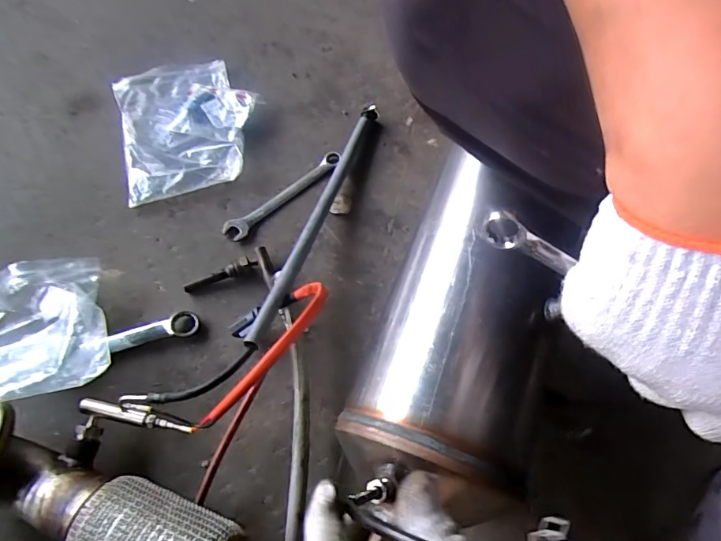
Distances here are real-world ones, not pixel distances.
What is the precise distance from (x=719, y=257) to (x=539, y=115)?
0.151 meters

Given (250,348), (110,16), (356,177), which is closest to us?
(250,348)

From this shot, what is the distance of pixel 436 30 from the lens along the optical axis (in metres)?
0.266

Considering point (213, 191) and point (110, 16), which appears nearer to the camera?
point (213, 191)

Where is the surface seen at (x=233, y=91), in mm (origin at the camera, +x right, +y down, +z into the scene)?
(-186, -264, 667)

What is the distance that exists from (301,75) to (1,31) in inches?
19.35

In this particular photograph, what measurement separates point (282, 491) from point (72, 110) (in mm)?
614

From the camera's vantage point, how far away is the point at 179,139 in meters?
0.645

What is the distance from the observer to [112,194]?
1.972 feet

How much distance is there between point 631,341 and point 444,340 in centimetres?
14.9

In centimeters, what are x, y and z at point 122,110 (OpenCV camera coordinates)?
(-35.0, -23.6, 66.8)

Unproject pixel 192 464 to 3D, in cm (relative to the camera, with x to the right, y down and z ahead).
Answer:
(-17.2, 19.9, 46.6)

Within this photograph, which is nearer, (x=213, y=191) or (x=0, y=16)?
(x=213, y=191)

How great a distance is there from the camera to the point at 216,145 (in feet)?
2.073

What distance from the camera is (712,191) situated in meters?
0.148

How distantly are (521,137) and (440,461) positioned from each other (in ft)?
0.701

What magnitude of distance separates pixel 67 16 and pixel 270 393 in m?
0.737

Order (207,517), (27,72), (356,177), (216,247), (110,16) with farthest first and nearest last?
(110,16) → (27,72) → (356,177) → (216,247) → (207,517)

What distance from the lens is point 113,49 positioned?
761 millimetres

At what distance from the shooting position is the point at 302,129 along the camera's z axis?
668mm

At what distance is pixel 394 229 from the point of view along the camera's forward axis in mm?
591

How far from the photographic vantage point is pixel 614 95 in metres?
0.172
